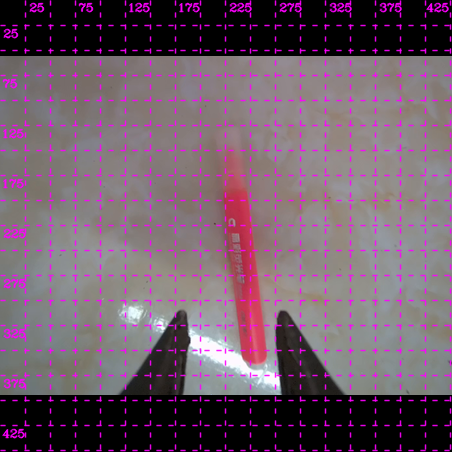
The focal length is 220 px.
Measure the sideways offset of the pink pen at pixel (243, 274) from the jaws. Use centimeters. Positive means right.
+0.9

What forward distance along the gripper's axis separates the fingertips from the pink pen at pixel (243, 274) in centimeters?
3.4

